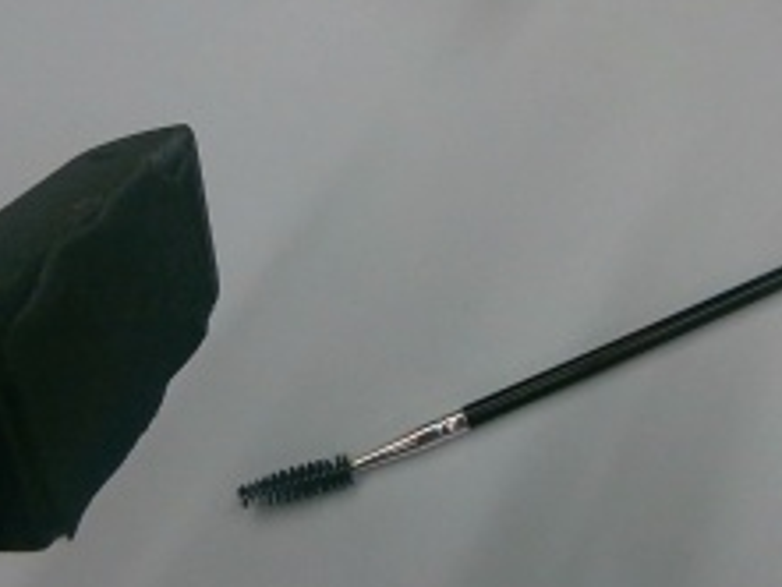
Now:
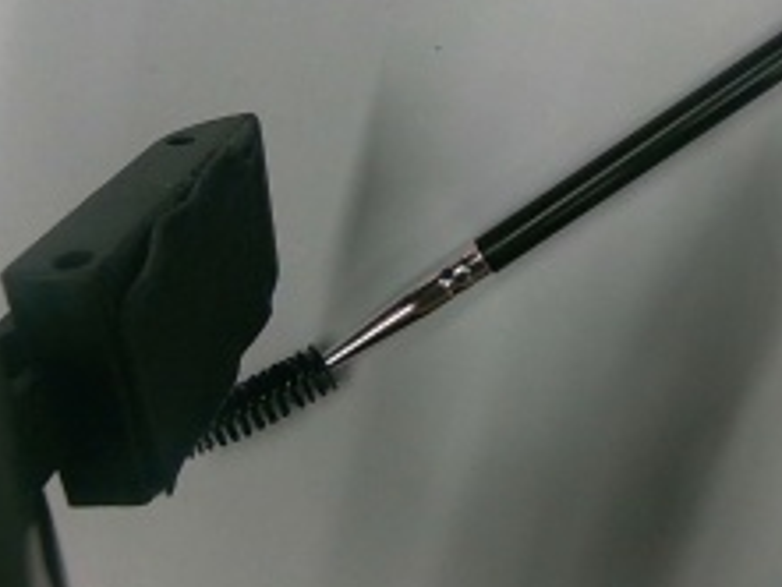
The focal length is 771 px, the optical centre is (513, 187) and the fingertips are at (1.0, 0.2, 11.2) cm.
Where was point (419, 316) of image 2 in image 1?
[418, 448]
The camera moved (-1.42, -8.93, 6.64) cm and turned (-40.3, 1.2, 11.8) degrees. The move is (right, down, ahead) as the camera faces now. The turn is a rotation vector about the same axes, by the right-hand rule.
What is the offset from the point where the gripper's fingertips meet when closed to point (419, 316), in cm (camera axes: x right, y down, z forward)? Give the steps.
Same point in image 1: (418, 448)
Lens distortion: small
With the camera's turn undone = (418, 448) rotated by (40.3, -1.2, -11.8) degrees = (398, -97)
Shift in y = -97 − 316 = -413 px
Pixels from centre = -97 − 187 = -284 px
Depth = (focal length × move down − pixels from centre × move ahead) ÷ shift = (771 × (-8.93) − (-284) × 6.64) ÷ (-413) = (-6885.03 − (-1885.76)) ÷ (-413) = -4999.27 ÷ (-413) = 12.1 cm
Right of the camera = (x − centre x) × depth ÷ focal length = (419 − 513) × 12.1 ÷ 771 = -1.5 cm
Down from the camera = (y − centre y) × depth ÷ focal length = (316 − 187) × 12.1 ÷ 771 = 2.0 cm
Offset = (right, down, depth) − fingertips = (-1.5, 2.0, 12.1) − (1.0, 0.2, 11.2) = (-2.5, 1.8, 0.9) cm
Between the fingers? no
